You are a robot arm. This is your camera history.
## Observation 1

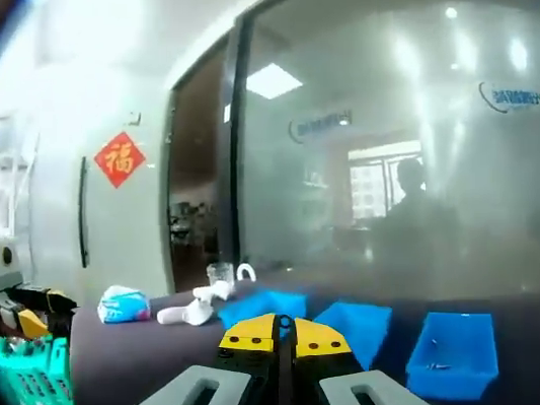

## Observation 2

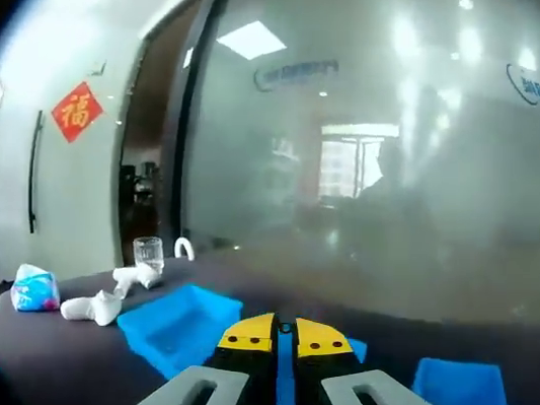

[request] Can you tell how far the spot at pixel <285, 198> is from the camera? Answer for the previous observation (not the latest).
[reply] Around 74.6 cm.
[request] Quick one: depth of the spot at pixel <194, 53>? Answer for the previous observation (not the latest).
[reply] 137.9 cm.
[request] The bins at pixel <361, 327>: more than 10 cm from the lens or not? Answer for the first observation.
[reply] yes
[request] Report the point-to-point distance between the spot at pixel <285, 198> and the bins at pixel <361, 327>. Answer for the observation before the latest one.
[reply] Roughly 49.8 cm in a straight line.
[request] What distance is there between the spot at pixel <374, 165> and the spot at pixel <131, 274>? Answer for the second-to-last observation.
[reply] Roughly 172.1 cm in a straight line.
